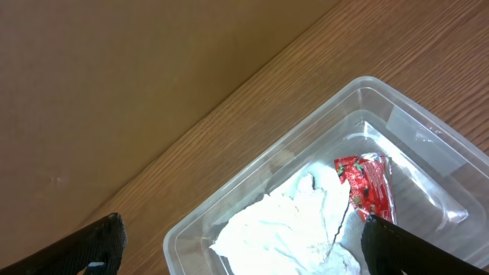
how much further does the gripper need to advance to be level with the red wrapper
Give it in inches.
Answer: 7.6
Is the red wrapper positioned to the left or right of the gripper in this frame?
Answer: right
